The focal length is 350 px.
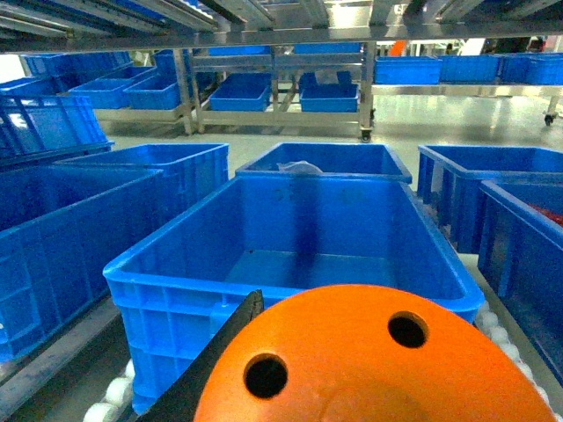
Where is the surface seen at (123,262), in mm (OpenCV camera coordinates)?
(-155, 42, 330)

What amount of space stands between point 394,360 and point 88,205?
57.1 centimetres

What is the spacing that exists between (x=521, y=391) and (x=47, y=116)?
124.5 centimetres

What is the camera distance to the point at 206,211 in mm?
517

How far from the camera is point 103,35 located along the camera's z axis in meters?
1.037

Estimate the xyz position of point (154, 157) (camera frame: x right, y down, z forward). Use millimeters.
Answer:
(-457, -206, 1195)

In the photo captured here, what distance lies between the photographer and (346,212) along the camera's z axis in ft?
2.229

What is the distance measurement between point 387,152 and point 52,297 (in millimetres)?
824

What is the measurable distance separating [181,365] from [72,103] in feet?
3.593

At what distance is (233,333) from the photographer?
0.089m

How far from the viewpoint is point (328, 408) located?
0.190 feet

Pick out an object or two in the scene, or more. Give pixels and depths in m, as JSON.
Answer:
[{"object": "orange cap", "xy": [378, 370], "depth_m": 0.063}]

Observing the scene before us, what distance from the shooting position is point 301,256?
0.704 m

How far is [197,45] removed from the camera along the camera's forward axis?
3.242 feet

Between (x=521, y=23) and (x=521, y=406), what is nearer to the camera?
(x=521, y=406)

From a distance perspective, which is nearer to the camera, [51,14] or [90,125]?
[51,14]

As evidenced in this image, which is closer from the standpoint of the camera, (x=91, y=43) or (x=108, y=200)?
(x=108, y=200)

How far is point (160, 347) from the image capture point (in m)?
0.325
